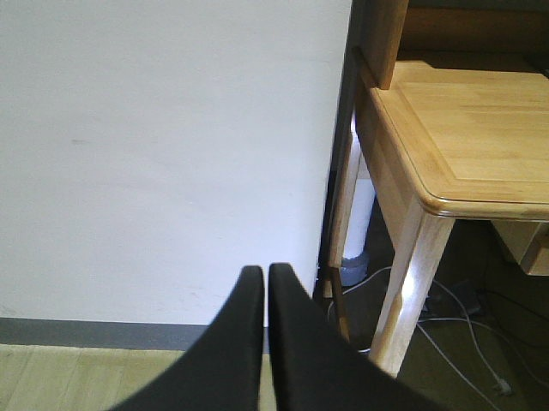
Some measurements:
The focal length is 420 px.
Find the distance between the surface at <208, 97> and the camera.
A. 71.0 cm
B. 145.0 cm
A
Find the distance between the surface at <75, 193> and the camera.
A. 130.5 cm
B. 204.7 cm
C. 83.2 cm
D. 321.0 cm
C
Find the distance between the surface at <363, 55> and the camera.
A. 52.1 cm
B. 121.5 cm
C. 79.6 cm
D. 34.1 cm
C
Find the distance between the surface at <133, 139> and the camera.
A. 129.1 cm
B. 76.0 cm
B
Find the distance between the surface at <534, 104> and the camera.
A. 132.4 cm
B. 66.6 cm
B
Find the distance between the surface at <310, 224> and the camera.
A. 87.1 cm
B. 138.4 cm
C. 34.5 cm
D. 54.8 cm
A
